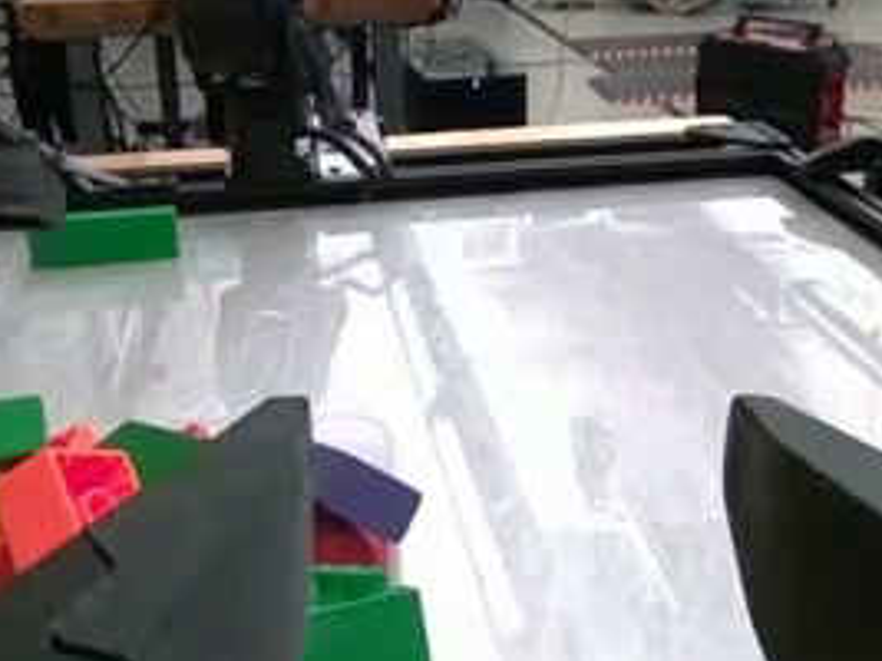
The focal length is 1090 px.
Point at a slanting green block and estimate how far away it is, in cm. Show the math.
Location: (120, 236)
Endpoints: (29, 244), (177, 231)
Apparent size = sqrt((177 - 29)^2 + (244 - 231)^2) = 149 px
Physical size ≈ 9.1 cm
Distance = focal length * physical size / apparent size = 1090 * 9.1 / 149 = 66.6 cm
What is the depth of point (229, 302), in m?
0.614
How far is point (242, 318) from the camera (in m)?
0.593
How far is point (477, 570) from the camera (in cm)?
37.7
